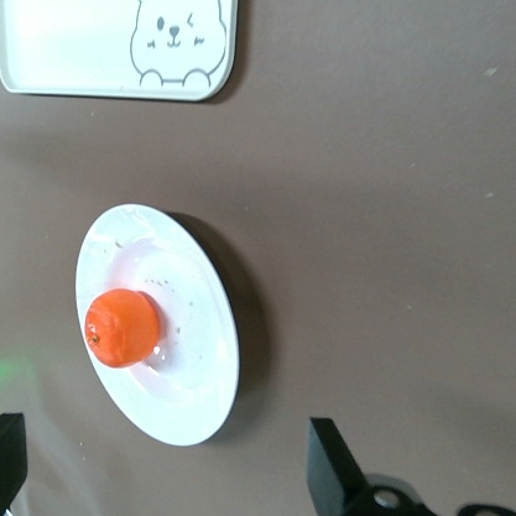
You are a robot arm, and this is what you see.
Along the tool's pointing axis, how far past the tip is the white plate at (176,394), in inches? 11.4 inches
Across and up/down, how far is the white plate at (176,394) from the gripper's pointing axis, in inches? Left by 0.5 inches; down by 4.4 inches
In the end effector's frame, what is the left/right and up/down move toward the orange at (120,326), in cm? Left by 6.1 centimetres; down by 3.8 centimetres
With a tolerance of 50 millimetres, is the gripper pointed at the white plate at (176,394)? Nope
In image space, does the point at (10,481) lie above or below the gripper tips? Below
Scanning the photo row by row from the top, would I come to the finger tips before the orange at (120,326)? Nope
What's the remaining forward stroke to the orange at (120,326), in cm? 27.0 centimetres
